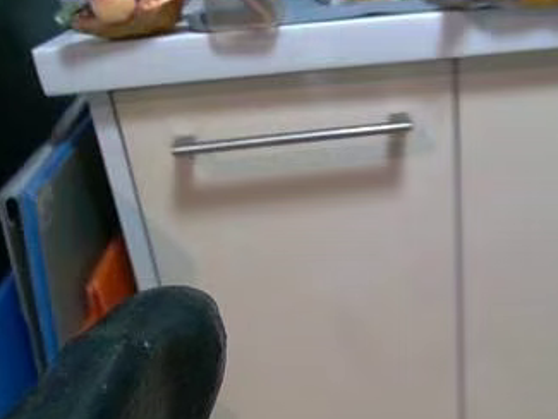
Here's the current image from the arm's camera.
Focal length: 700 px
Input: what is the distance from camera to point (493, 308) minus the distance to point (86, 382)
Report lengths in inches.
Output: about 23.3 inches
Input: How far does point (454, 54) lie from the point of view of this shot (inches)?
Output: about 21.5 inches
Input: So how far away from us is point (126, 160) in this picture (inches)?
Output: about 23.1 inches
